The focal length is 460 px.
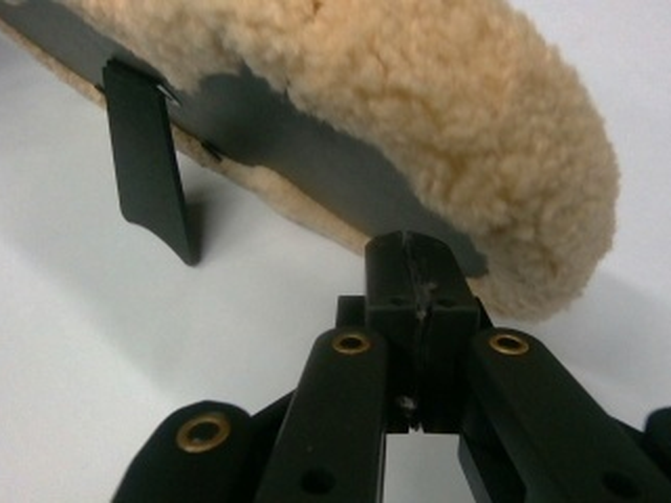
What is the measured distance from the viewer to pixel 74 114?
264 millimetres

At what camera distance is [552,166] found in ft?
0.22

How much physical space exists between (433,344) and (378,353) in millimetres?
12

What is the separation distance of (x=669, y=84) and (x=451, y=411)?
0.22 meters

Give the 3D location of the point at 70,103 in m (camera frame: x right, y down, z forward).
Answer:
(-0.154, -0.086, 0.271)

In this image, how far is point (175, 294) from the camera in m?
0.19

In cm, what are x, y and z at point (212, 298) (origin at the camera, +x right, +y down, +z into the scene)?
(-4.8, 1.9, 18.3)

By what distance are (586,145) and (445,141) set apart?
2.5 centimetres

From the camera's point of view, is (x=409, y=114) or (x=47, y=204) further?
(x=47, y=204)

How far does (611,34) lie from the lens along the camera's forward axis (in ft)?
0.78

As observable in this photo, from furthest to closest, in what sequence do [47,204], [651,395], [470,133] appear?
[47,204], [651,395], [470,133]

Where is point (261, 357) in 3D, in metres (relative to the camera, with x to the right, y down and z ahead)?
(-0.027, 0.038, 0.167)

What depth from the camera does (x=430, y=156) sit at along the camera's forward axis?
67 mm

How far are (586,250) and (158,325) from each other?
0.15 m

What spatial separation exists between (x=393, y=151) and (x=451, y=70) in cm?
1.4

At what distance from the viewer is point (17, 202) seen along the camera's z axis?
0.23m

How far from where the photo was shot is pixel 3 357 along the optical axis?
0.597ft

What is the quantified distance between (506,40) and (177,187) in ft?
0.44

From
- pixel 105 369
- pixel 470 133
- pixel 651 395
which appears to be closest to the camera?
pixel 470 133

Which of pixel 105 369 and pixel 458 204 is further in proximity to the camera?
pixel 105 369

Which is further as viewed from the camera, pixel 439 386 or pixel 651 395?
pixel 651 395

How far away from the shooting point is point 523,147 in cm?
6.5

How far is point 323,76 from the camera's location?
0.213 ft
